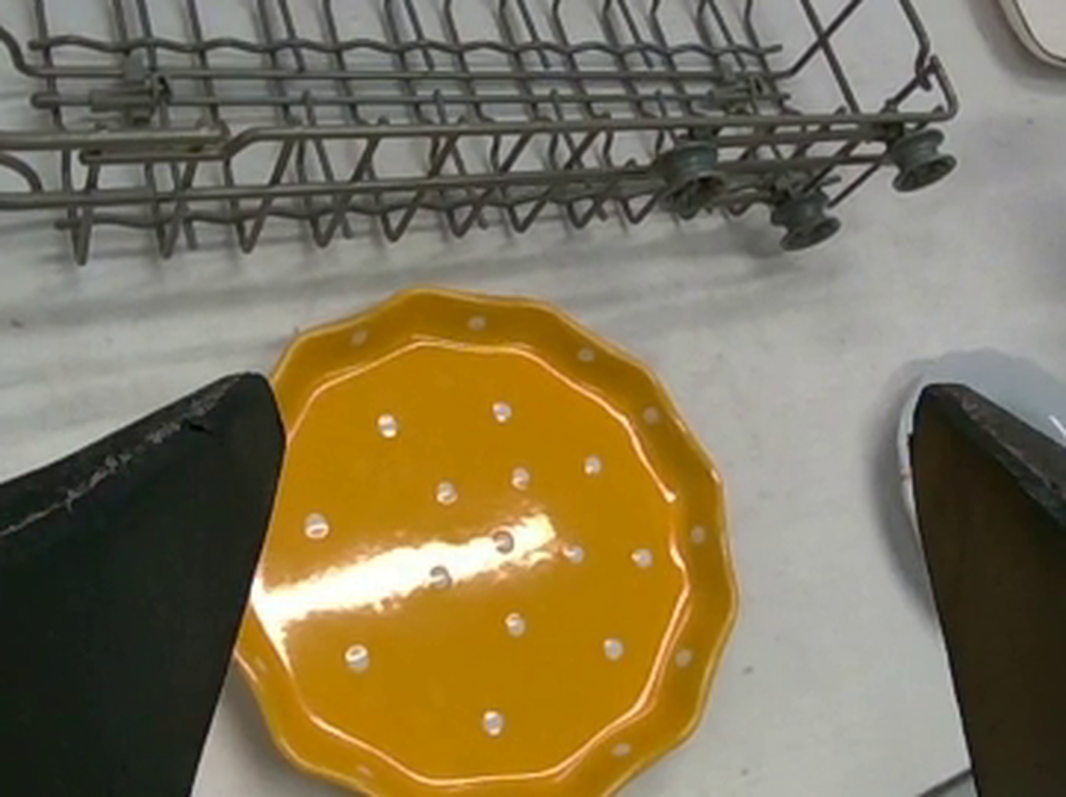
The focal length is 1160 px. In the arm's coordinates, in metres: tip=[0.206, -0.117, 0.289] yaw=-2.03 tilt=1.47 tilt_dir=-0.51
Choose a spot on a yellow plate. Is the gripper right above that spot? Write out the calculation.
Yellow plate: pixel (491, 612)
Spot straight below the gripper: (221, 759)
Offset right in the picture ≈ 0.082 m
Offset up in the picture ≈ 0.055 m
Picture right, in the arm's axes = (cos(yaw), sin(yaw)) = (cos(-2.03), sin(-2.03)) = (-0.443, -0.896)
Picture up, in the arm's axes = (-sin(yaw), cos(yaw)) = (0.896, -0.443)
Move = offset right · picture right + offset up · picture up = 0.082 · (-0.443, -0.896) + 0.055 · (0.896, -0.443) = (0.013, -0.098) m
Goal = tip + move = (0.206, -0.117) + (0.013, -0.098) = (0.219, -0.215) m
Distance to move = √(0.013² + (-0.098)²) = 0.099 m
Lined up (within 0.02 m)? 0.099 ≥ 0.02, so no
